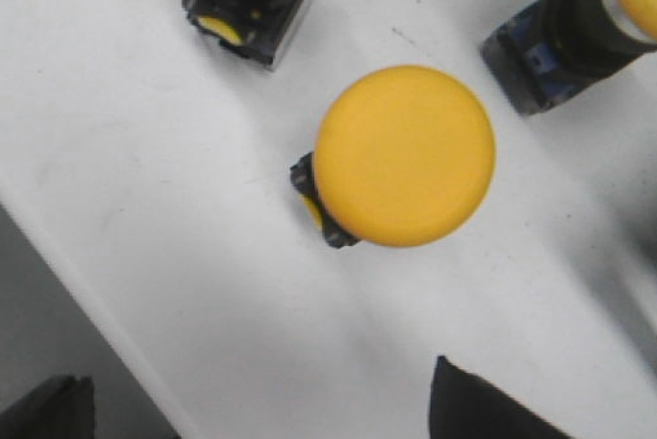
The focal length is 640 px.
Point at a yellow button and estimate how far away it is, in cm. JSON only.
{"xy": [405, 149], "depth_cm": 13.4}
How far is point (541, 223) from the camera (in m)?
0.211
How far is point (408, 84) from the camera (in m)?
0.135
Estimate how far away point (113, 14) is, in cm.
21.0
